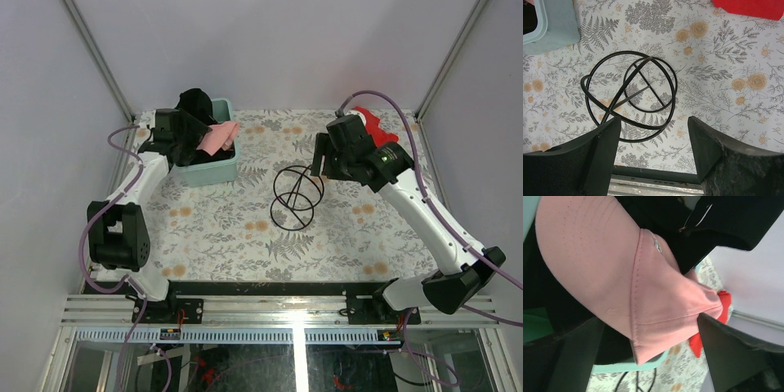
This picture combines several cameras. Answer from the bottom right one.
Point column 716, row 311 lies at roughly 19.2 cm from the camera.
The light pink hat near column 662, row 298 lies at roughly 14.7 cm from the camera.
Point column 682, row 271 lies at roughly 18.0 cm from the camera.
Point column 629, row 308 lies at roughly 13.5 cm from the camera.
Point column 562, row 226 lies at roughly 11.4 cm from the camera.
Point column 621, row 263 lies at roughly 13.4 cm from the camera.
